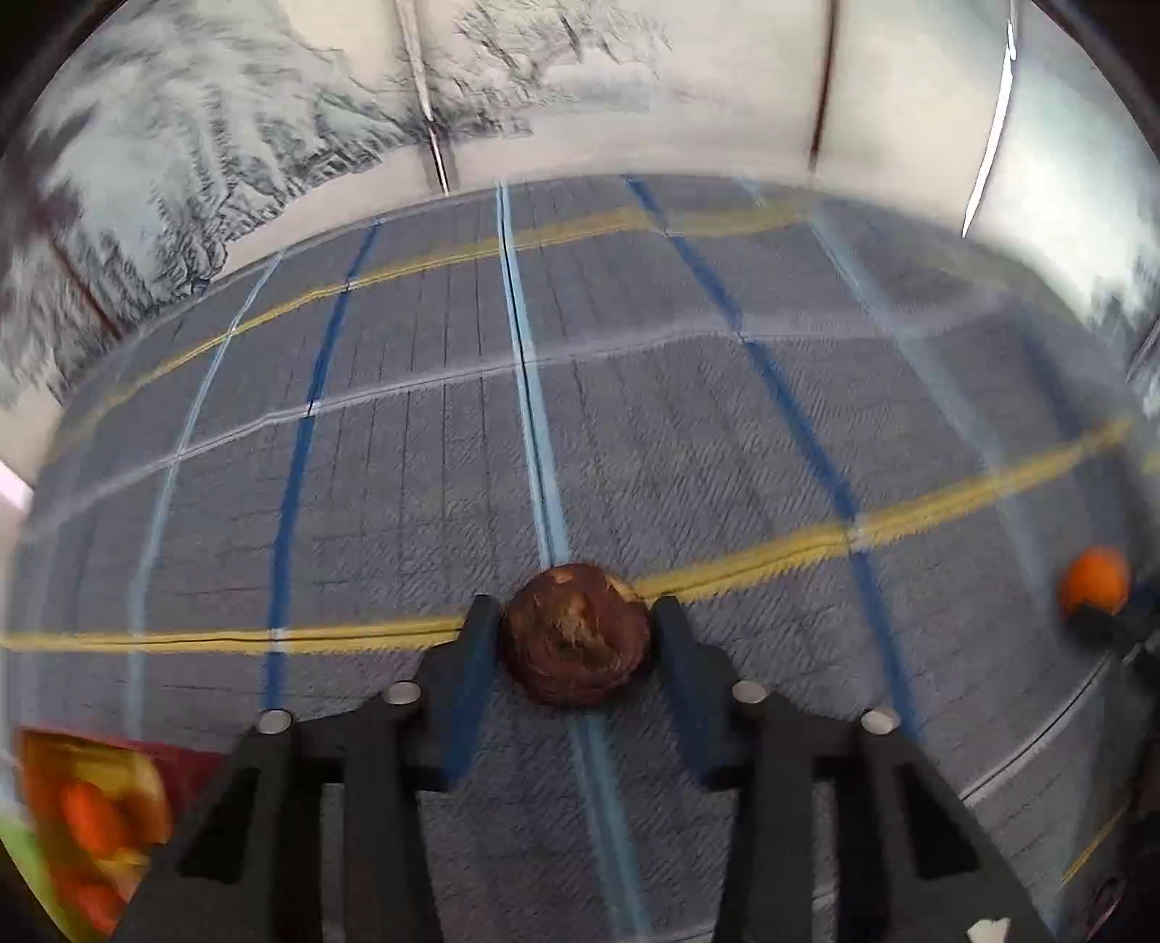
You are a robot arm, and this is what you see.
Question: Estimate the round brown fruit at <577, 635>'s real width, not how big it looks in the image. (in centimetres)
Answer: 3.8 centimetres.

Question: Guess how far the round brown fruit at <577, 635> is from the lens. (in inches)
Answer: 4.1 inches.

